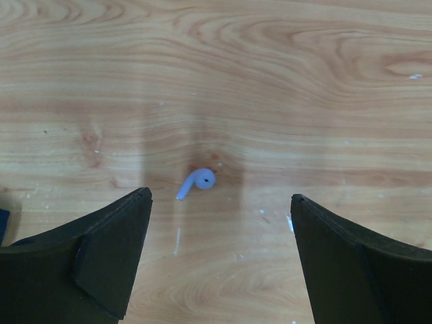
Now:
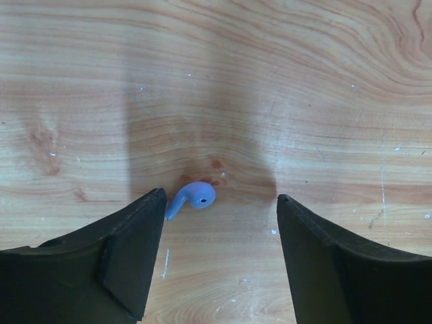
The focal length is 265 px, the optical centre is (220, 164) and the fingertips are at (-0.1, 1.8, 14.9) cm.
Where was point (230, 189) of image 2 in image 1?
[226, 175]
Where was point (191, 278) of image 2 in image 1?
[198, 255]
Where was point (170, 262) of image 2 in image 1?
[181, 240]
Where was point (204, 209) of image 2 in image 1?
[207, 192]
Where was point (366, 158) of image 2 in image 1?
[325, 149]
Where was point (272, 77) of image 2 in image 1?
[250, 94]
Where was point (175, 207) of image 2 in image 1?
[185, 190]
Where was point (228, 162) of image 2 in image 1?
[223, 154]
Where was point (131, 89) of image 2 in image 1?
[153, 104]
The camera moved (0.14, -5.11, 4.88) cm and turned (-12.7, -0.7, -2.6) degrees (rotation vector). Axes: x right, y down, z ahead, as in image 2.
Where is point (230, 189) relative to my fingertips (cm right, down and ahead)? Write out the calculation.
Match in image 1: (226, 175)
Lens distortion: small
With the camera's turn undone = (226, 175) rotated by (12.7, 0.7, 2.6) degrees = (230, 116)
Parallax in y = 116 − 189 = -73 px
Pixels from centre = 116 − 164 = -48 px
Depth = (focal length × move down − pixels from centre × move ahead) ÷ parallax = (265 × (-5.11) − (-48) × 4.88) ÷ (-73) = (-1354.15 − (-234.24)) ÷ (-73) = -1119.91 ÷ (-73) = 15.3 cm
Right of the camera = (x − centre x) × depth ÷ focal length = (230 − 220) × 15.3 ÷ 265 = 0.6 cm
Down from the camera = (y − centre y) × depth ÷ focal length = (189 − 164) × 15.3 ÷ 265 = 1.4 cm
From the fingertips = (right, down, depth) − fingertips = (0.6, 1.4, 15.3) − (-0.1, 1.8, 14.9) = (0.7, -0.4, 0.4) cm
Between the fingers? maybe
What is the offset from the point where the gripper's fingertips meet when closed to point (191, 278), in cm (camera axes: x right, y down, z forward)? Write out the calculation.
Match in image 1: (198, 255)
Lens distortion: small
With the camera's turn undone = (198, 255) rotated by (12.7, 0.7, 2.6) degrees = (200, 192)
Parallax in y = 192 − 278 = -86 px
Pixels from centre = 192 − 164 = 28 px
Depth = (focal length × move down − pixels from centre × move ahead) ÷ parallax = (265 × (-5.11) − 28 × 4.88) ÷ (-86) = (-1354.15 − 136.64) ÷ (-86) = -1490.79 ÷ (-86) = 17.3 cm
Right of the camera = (x − centre x) × depth ÷ focal length = (191 − 220) × 17.3 ÷ 265 = -1.9 cm
Down from the camera = (y − centre y) × depth ÷ focal length = (278 − 164) × 17.3 ÷ 265 = 7.4 cm
From the fingertips = (right, down, depth) − fingertips = (-1.9, 7.4, 17.3) − (-0.1, 1.8, 14.9) = (-1.8, 5.6, 2.4) cm
Between the fingers? no
